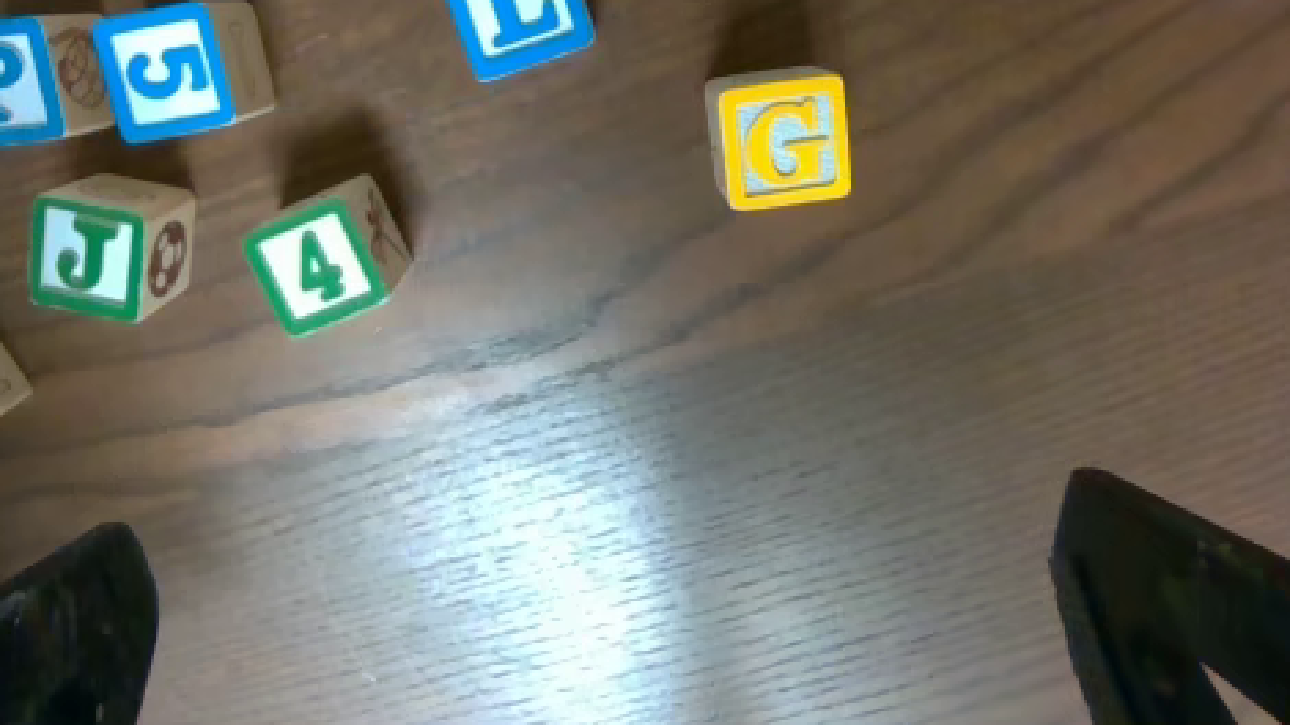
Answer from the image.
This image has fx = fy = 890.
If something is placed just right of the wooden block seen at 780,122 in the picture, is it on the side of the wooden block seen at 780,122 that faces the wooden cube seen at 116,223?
no

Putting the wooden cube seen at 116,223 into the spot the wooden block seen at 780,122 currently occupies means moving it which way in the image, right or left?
right

